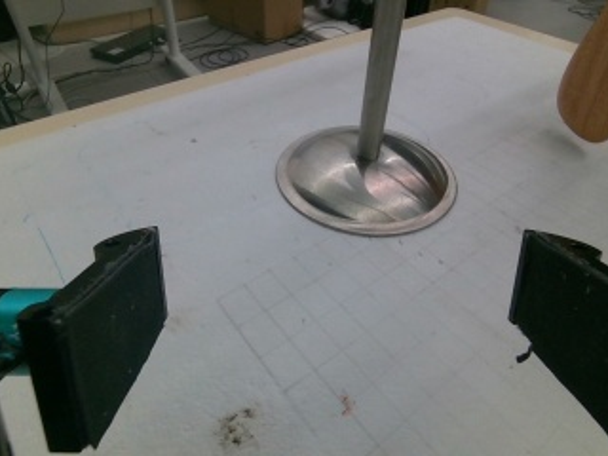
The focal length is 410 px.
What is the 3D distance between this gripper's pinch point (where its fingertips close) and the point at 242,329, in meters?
0.144

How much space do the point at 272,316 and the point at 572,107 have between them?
12.73 inches

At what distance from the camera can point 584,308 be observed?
0.074m

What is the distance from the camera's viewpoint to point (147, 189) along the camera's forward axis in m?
0.331

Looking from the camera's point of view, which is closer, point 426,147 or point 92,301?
point 92,301

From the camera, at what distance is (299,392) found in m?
0.215

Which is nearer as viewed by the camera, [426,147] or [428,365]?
[428,365]

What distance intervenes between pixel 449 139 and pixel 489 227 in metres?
0.121

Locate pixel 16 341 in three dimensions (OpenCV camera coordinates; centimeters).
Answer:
(-4.9, 1.9, 6.8)

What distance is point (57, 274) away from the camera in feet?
0.872

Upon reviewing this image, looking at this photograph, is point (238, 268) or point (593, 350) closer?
point (593, 350)

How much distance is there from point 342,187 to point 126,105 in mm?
258

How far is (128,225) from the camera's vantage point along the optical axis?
30.1 centimetres

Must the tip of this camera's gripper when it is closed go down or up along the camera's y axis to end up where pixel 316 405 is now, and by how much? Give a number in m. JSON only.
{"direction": "down", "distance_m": 0.083}

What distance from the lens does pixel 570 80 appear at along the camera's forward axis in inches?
14.25

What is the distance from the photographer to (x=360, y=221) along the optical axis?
0.307 meters

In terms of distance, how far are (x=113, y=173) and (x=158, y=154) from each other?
43mm

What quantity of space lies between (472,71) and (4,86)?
1921mm

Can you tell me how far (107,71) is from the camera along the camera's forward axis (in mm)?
1953

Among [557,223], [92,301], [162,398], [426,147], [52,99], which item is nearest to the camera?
[92,301]

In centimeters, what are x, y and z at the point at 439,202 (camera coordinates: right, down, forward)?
(10.6, -2.0, 32.5)

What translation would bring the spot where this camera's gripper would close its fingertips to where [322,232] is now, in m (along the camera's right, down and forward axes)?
(0.005, -0.004, 0.187)

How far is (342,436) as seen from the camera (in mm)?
200

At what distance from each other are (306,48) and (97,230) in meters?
0.388

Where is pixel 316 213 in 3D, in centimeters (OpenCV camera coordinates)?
(0.9, -1.1, 31.1)

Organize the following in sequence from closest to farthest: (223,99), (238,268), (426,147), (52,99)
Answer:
(238,268) → (426,147) → (223,99) → (52,99)

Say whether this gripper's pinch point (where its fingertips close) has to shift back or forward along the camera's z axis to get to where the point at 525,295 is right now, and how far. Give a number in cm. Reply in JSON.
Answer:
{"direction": "back", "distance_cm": 2.1}
